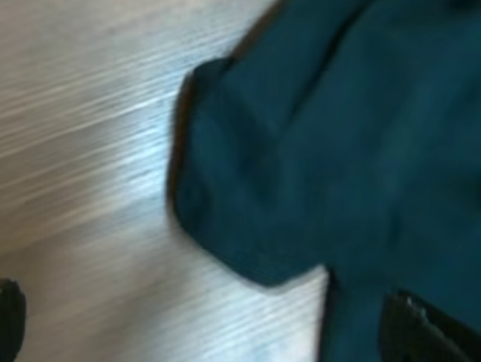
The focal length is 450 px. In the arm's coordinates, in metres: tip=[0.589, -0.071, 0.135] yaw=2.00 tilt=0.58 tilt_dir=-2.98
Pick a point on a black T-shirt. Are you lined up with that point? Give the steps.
Black T-shirt: pixel (414, 152)
Spot straight below the gripper: (155, 238)
Gap right in the image ≈ 0.142 m
Gap up in the image ≈ 0.046 m
Image right, in the arm's axes = (cos(yaw), sin(yaw)) = (cos(2.00), sin(2.00)) = (-0.416, 0.909)
Image up, in the arm's axes = (-sin(yaw), cos(yaw)) = (-0.909, -0.416)
Move = gap right * image right + gap up * image up = 0.142 * (-0.416, 0.909) + 0.046 * (-0.909, -0.416) = (-0.101, 0.110) m
New position = tip + move = (0.589, -0.071) + (-0.101, 0.110) = (0.488, 0.039) m
Distance to move = sqrt((-0.101)^2 + 0.110^2) = 0.149 m
Lined up (within 0.02 m)? 0.149 >= 0.02, so no
